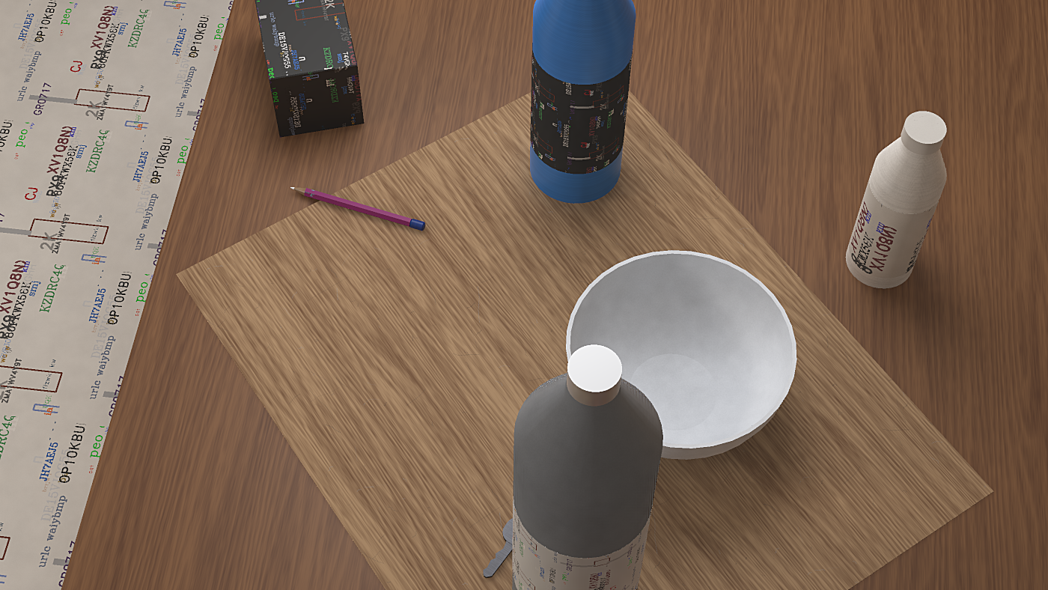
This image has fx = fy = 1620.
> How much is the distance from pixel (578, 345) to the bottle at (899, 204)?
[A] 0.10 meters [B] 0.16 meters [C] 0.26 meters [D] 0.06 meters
[C]
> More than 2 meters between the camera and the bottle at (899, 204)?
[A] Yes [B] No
[B]
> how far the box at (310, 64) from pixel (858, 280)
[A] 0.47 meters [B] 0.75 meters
[A]
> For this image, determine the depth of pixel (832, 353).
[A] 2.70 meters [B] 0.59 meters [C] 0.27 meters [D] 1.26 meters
[D]
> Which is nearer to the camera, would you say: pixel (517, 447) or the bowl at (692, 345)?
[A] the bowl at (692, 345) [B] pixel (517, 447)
[B]
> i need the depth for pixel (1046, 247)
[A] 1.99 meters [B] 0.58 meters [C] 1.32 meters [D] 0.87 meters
[C]
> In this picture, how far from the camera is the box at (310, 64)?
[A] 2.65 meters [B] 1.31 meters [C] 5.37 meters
[B]
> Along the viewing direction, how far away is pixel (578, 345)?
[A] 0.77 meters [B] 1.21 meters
[B]
